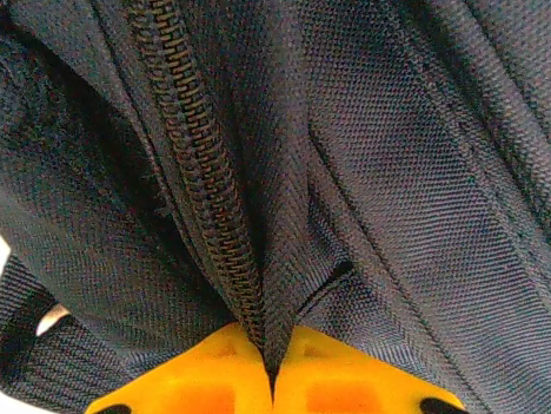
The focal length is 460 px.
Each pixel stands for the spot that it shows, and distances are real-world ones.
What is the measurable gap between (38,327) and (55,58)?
61mm

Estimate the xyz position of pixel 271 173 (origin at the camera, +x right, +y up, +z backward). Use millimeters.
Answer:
(-1, 6, -79)

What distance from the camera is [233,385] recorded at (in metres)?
0.072

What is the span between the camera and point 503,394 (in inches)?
4.34

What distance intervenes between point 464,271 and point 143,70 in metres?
0.073

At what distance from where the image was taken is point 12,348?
10.2 centimetres

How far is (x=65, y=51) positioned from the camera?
73 millimetres

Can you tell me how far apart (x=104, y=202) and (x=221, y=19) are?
0.038m

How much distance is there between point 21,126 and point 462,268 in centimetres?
8.7

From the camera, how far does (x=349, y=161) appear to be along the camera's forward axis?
0.280ft

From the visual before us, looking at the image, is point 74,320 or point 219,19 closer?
point 219,19

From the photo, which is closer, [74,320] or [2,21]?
[2,21]

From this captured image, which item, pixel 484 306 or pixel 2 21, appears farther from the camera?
pixel 484 306

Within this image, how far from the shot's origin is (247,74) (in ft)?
0.245

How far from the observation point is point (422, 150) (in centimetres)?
8.8

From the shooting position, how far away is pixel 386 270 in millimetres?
94

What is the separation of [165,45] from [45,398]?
3.31 inches

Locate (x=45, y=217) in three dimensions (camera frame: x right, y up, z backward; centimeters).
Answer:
(-4.0, -0.2, -7.9)

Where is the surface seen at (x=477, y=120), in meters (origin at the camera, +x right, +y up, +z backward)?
(0.037, 0.016, -0.085)

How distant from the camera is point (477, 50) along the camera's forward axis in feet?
0.254

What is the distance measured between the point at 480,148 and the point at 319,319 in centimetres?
4.8
